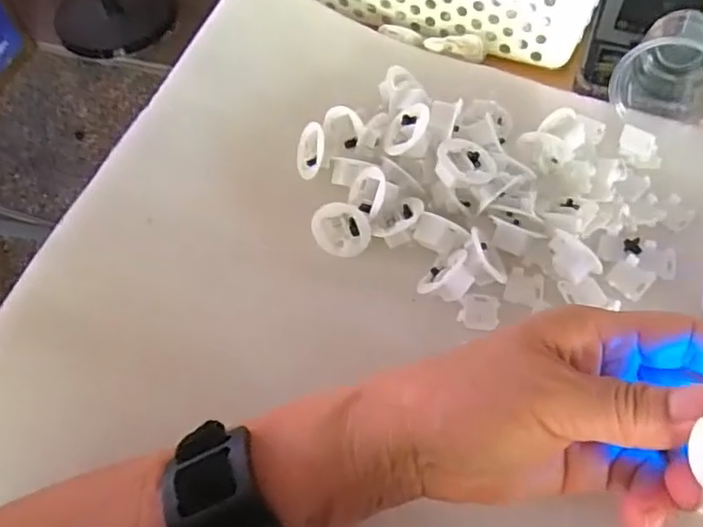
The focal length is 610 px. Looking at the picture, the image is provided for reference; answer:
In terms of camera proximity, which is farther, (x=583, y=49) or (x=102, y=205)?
(x=583, y=49)

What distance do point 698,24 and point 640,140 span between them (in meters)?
0.091

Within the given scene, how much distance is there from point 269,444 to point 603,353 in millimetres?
128

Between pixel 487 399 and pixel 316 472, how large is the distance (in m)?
0.069

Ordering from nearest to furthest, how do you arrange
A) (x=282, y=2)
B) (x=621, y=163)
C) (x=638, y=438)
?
(x=638, y=438) < (x=621, y=163) < (x=282, y=2)

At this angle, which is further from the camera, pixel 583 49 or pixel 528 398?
pixel 583 49

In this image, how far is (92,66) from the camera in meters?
1.509

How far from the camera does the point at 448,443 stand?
21.1cm

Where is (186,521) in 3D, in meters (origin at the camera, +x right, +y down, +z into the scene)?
(-0.058, 0.092, 0.215)

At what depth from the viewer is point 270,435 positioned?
23.0 cm

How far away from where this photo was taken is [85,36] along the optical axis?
61.52 inches

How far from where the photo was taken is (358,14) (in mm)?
460

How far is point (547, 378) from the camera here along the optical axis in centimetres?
20.5

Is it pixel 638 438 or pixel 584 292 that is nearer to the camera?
pixel 638 438

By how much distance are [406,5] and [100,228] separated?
262 mm

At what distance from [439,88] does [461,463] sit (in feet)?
0.835

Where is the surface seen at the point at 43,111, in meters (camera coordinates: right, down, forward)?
(-0.715, -0.352, 1.434)

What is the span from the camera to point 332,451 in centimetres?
22.3

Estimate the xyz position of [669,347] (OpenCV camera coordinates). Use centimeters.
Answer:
(11.6, 3.1, 21.8)

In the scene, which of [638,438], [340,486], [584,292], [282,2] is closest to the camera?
[638,438]

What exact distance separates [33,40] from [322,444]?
1855 millimetres

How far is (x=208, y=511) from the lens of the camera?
0.214 metres

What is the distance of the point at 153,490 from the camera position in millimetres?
227
